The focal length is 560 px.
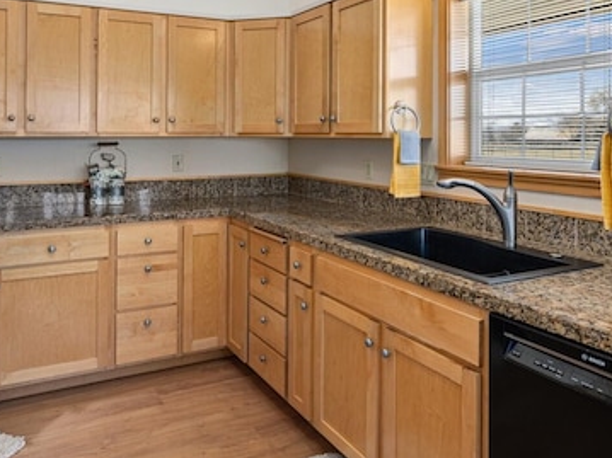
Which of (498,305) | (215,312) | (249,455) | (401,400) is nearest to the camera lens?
(498,305)

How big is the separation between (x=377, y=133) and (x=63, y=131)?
1.75 m

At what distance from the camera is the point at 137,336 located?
308 centimetres

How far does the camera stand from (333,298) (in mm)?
2266

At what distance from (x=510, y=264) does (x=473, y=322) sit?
25.5 inches

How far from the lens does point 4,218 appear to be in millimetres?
2822

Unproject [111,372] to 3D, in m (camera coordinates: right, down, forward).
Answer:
(-1.09, 0.80, 3.12)

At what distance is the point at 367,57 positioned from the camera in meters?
2.69

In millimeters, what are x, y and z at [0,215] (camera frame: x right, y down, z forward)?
(-1656, -75, 2939)

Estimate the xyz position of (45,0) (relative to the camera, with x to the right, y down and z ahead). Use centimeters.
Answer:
(-142, -125, 291)

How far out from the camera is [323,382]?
2.39 m

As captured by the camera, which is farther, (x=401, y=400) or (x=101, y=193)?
(x=101, y=193)

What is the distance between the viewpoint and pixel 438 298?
1731mm

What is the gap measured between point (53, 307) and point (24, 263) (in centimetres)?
27

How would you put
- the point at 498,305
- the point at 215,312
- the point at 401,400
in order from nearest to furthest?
the point at 498,305 → the point at 401,400 → the point at 215,312

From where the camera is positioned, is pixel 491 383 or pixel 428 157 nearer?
pixel 491 383

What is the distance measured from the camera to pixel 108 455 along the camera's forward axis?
2413 millimetres

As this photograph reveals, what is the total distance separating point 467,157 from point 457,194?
0.67 feet

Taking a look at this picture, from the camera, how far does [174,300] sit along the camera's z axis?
3159mm

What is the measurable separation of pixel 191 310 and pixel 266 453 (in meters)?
1.02

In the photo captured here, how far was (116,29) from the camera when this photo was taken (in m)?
3.12

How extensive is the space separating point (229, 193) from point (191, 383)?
136 cm

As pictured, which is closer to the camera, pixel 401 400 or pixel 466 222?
pixel 401 400
